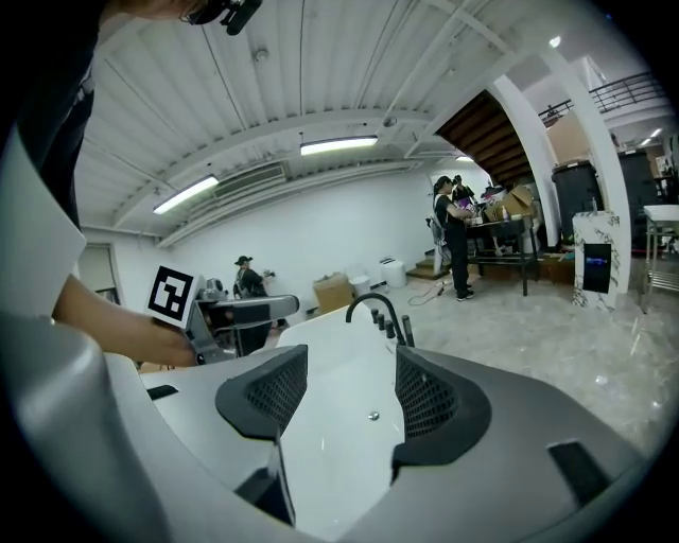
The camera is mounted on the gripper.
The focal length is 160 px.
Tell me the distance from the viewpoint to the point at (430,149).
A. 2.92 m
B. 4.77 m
A.
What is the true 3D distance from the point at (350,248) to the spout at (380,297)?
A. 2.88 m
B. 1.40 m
A.
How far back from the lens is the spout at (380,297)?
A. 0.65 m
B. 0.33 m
A.
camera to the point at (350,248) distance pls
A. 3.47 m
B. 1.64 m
A.
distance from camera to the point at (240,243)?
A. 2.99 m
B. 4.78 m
A.
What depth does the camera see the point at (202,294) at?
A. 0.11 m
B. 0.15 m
B.
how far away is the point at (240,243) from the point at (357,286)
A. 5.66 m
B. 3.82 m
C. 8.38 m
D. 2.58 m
D.
